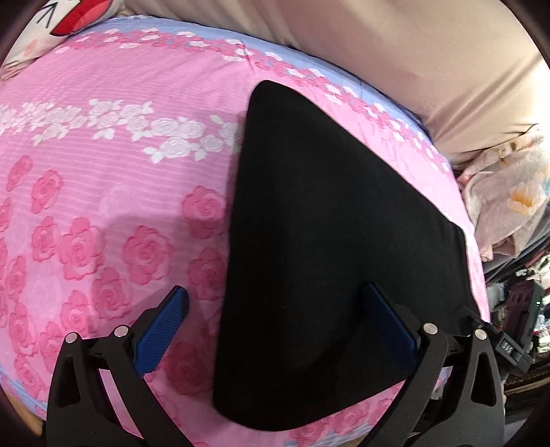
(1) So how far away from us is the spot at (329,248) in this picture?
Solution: Its depth is about 123mm.
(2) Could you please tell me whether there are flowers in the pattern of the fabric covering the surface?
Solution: Yes, the fabric has a floral pattern.
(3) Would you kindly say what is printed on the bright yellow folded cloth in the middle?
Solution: The folded cloth is black, with no visible print.
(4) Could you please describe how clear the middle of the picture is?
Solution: The middle is reasonably clear, though slightly soft, with little detail visible in the darkest area.
